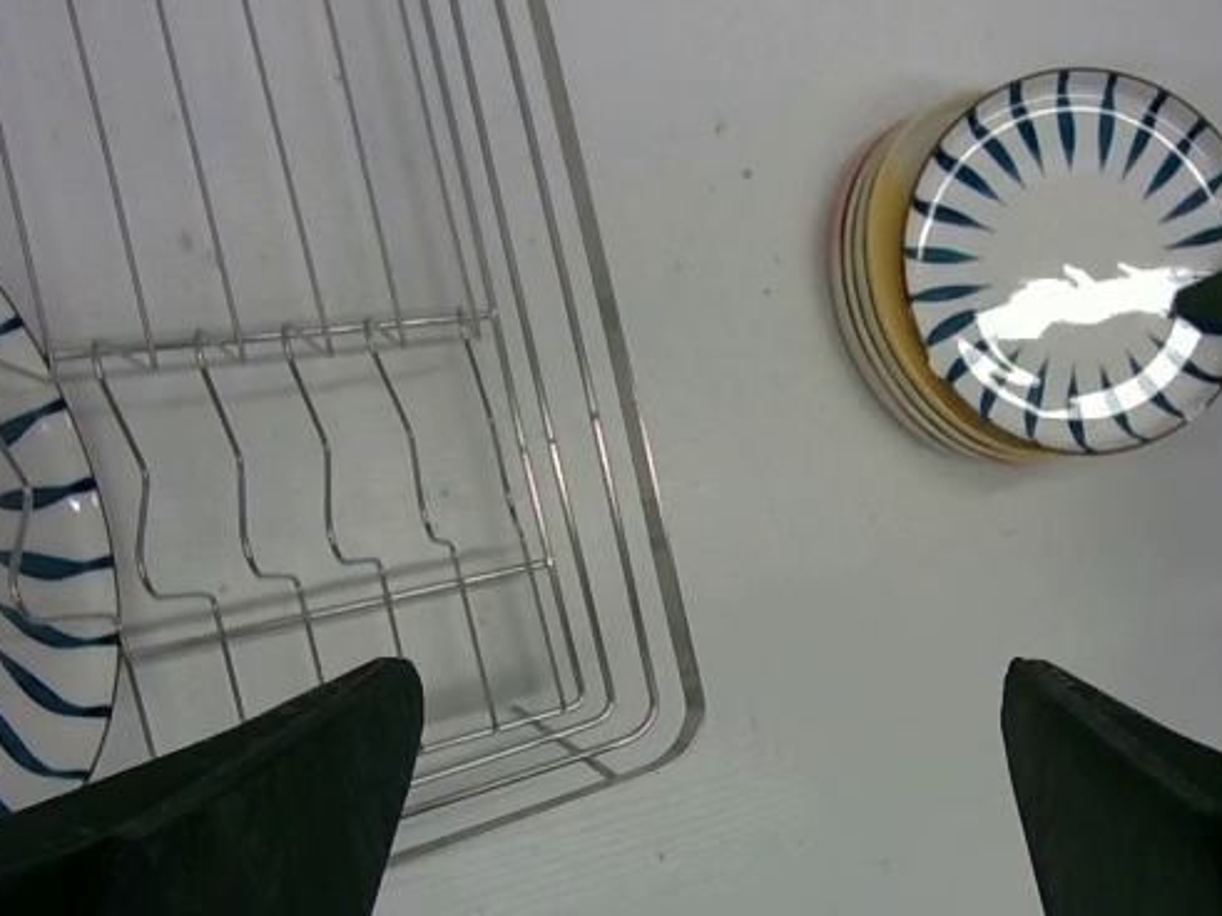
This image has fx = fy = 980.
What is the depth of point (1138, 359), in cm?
52.3
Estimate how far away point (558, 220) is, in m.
0.452
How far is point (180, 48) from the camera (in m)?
0.379
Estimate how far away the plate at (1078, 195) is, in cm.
52.7
